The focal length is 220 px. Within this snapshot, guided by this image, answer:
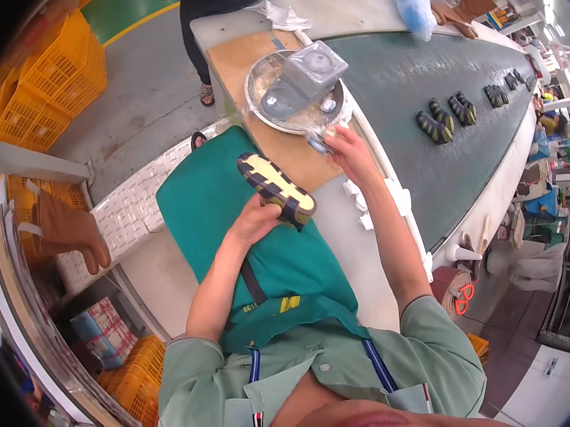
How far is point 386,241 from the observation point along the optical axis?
373 mm

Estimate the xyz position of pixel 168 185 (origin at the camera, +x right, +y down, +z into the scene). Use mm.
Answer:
(-338, -79, 562)

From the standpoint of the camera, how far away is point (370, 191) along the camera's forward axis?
15.18 inches

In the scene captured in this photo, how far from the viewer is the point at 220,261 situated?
38.1 cm

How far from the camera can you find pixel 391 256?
364 millimetres

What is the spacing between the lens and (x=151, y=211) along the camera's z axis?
80.3 cm

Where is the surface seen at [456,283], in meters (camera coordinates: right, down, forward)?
(0.541, 0.231, 0.512)

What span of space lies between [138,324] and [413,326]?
143.3cm

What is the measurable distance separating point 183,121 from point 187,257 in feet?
3.09

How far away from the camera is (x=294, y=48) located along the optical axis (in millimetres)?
466

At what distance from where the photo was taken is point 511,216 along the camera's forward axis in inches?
44.86

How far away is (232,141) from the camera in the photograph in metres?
0.53

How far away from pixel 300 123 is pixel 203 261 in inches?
16.70

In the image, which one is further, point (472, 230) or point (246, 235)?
point (472, 230)

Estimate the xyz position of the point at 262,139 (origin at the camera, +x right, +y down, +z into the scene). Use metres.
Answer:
(-0.051, -0.166, 0.469)

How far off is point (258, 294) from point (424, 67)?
103.6 cm

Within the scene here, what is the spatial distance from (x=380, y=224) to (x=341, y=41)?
2.022 feet

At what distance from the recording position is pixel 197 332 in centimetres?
33.1

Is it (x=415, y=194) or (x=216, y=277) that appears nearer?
(x=216, y=277)

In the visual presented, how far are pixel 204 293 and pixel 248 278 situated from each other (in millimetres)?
94
